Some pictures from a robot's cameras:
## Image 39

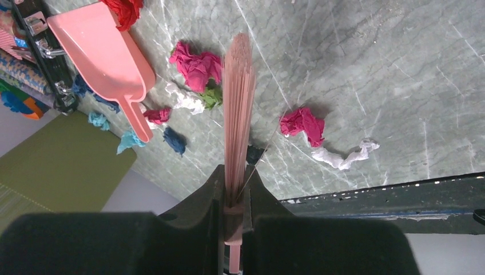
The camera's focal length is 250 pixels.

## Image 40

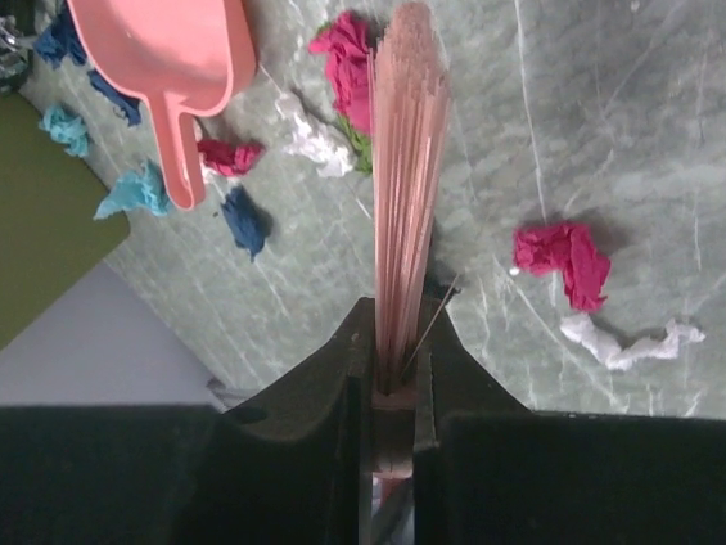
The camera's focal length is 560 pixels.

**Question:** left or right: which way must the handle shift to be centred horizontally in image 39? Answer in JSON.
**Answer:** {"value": "right"}

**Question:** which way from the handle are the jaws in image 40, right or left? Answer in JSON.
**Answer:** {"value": "right"}

